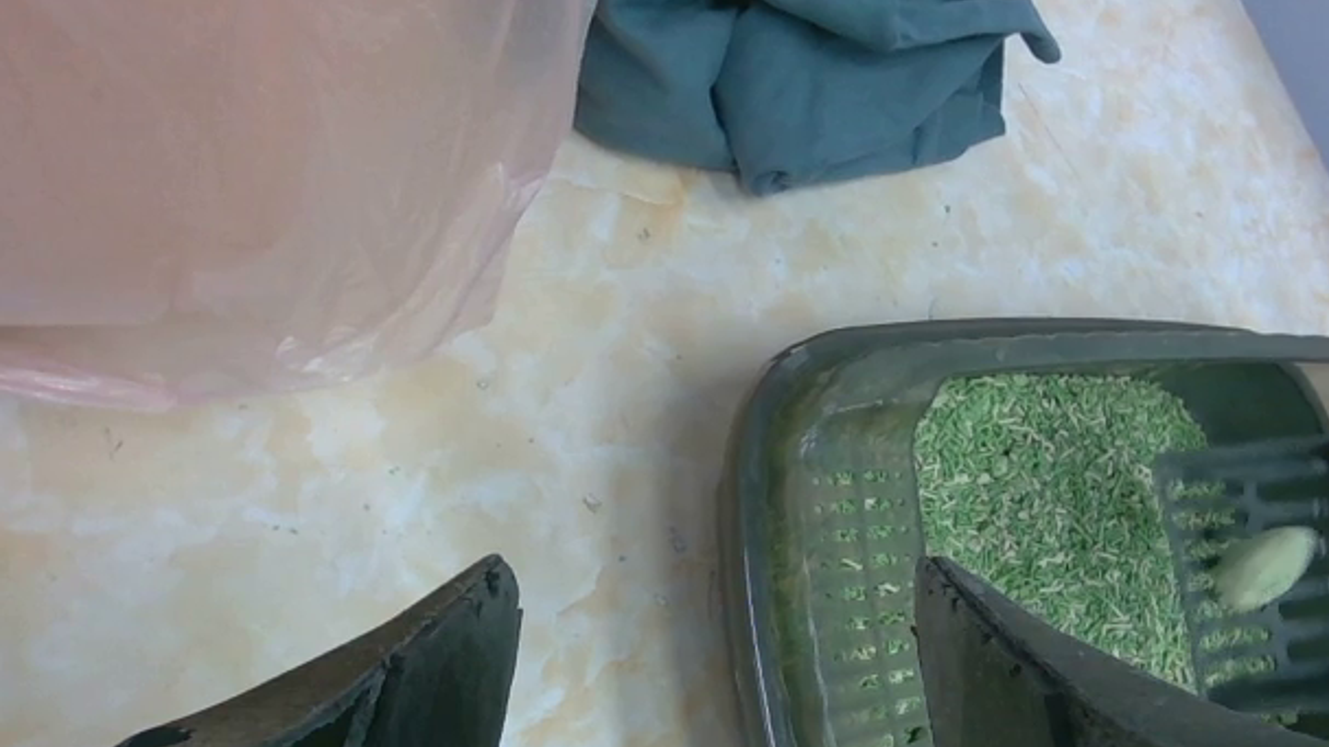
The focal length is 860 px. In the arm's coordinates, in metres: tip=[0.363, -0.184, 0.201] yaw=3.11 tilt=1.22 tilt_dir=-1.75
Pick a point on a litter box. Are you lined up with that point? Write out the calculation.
Litter box: pixel (819, 507)
Where the gripper would land if lowered vertically: (535, 670)
Error right in the picture: about 0.081 m
Error up in the picture: about 0.052 m
Picture right, in the arm's axes = (cos(yaw), sin(yaw)) = (cos(3.11), sin(3.11)) = (-1.000, 0.032)
Picture up, in the arm's axes = (-sin(yaw), cos(yaw)) = (-0.032, -1.000)
Move = error right * picture right + error up * picture up = 0.081 * (-1.000, 0.032) + 0.052 * (-0.032, -1.000) = (-0.083, -0.049) m
Goal = tip + move = (0.363, -0.184) + (-0.083, -0.049) = (0.280, -0.233) m
Length of the move = sqrt((-0.083)^2 + (-0.049)^2) = 0.096 m
Lined up (within 0.02 m)? 0.096 >= 0.02, so no
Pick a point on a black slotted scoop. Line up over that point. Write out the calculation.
Black slotted scoop: pixel (1321, 649)
Where the gripper would land if lowered vertically: (535, 670)
Error right in the picture: about 0.281 m
Error up in the picture: about 0.009 m
Picture right, in the arm's axes = (cos(yaw), sin(yaw)) = (cos(3.11), sin(3.11)) = (-1.000, 0.032)
Picture up, in the arm's axes = (-sin(yaw), cos(yaw)) = (-0.032, -1.000)
Move = error right * picture right + error up * picture up = 0.281 * (-1.000, 0.032) + 0.009 * (-0.032, -1.000) = (-0.281, 0.000) m
Goal = tip + move = (0.363, -0.184) + (-0.281, 0.000) = (0.082, -0.184) m
Length of the move = sqrt((-0.281)^2 + 0.000^2) = 0.281 m
Lined up already (within 0.02 m)? 0.281 >= 0.02, so no
